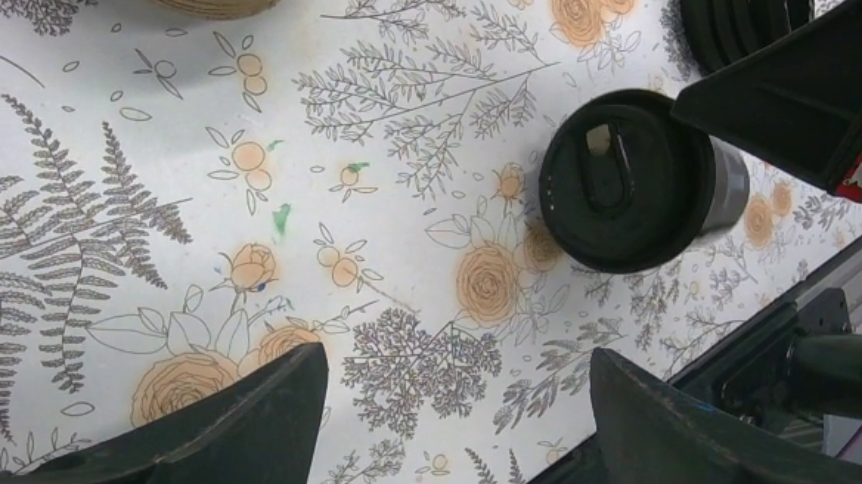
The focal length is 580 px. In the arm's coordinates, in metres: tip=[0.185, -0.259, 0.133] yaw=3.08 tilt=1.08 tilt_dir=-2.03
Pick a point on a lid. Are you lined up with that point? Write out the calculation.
Lid: at (628, 174)
Spot straight below the gripper: (298, 350)
Error right in the picture ≈ 0.139 m
Error up in the picture ≈ 0.084 m
Picture right, in the arm's axes = (cos(yaw), sin(yaw)) = (cos(3.08), sin(3.08)) = (-0.998, 0.062)
Picture up, in the arm's axes = (-sin(yaw), cos(yaw)) = (-0.062, -0.998)
Move = error right · picture right + error up · picture up = 0.139 · (-0.998, 0.062) + 0.084 · (-0.062, -0.998) = (-0.144, -0.075) m
New position = tip + move = (0.185, -0.259) + (-0.144, -0.075) = (0.041, -0.334) m
Length of the move = √((-0.144)² + (-0.075)²) = 0.162 m
Lined up (within 0.02 m)? 0.162 ≥ 0.02, so no
